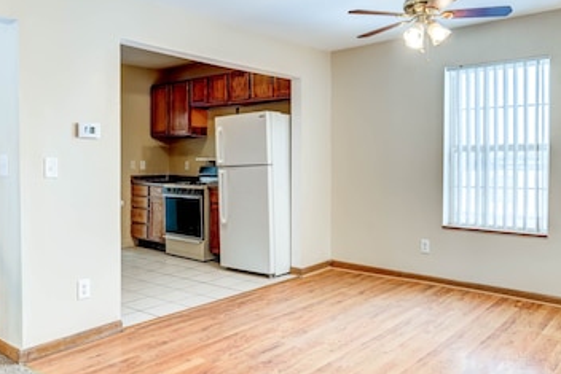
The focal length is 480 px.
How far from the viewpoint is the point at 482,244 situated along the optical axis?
424 centimetres

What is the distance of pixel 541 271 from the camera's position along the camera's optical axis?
12.9 feet

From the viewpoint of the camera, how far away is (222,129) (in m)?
5.12

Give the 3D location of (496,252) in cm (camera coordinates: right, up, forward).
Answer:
(189, -57, 416)

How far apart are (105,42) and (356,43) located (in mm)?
2539

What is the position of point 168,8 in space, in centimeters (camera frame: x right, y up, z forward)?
(-85, 136, 358)

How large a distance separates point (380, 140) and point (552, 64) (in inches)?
65.4

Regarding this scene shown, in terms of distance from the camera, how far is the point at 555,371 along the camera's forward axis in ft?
8.88

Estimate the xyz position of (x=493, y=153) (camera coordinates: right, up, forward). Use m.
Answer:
(1.86, 0.30, 4.12)

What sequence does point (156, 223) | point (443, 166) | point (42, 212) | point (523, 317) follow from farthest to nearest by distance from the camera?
point (156, 223), point (443, 166), point (523, 317), point (42, 212)

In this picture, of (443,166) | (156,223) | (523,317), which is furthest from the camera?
(156,223)

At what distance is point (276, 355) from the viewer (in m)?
2.97

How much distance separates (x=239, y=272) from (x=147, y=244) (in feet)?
7.13

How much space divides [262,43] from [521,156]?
2487mm

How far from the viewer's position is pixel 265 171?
476 centimetres

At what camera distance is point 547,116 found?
3.83 metres

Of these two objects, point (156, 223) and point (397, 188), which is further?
point (156, 223)

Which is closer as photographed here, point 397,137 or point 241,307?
point 241,307

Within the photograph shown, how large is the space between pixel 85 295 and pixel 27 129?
44.4 inches

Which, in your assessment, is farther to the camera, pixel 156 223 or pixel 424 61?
pixel 156 223

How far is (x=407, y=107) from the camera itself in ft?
15.1

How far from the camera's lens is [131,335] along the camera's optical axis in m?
3.32

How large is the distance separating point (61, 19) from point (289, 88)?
2693mm
